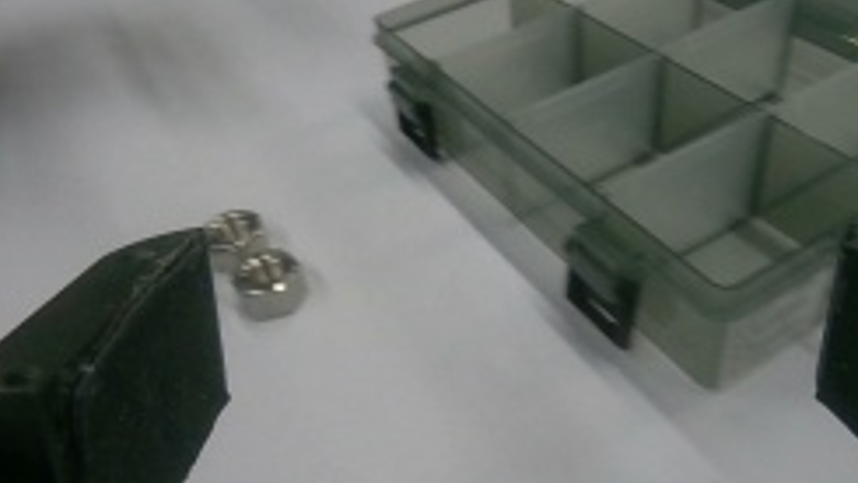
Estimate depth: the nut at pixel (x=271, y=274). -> The nut at pixel (x=271, y=274) sits about 24.9 centimeters away.
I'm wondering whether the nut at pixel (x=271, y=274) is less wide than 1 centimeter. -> No.
